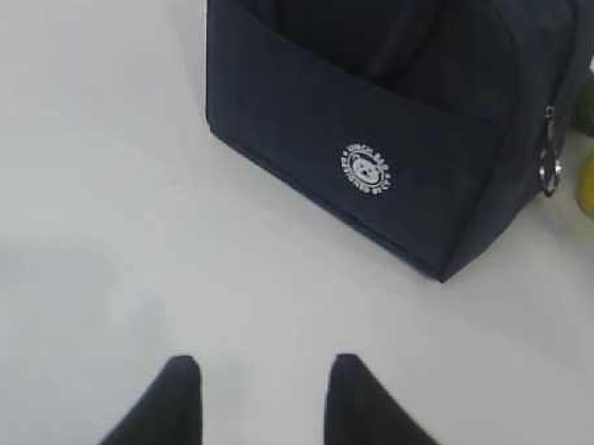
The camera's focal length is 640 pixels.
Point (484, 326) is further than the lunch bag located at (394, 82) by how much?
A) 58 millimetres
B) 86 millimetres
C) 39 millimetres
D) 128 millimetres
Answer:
A)
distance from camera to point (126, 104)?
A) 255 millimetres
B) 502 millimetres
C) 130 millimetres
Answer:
B)
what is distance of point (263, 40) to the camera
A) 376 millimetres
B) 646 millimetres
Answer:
A)
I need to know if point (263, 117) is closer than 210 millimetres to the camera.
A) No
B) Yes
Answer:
A)
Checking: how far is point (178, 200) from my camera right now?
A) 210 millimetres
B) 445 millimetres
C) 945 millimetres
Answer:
B)
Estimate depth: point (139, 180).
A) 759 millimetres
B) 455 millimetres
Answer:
B)
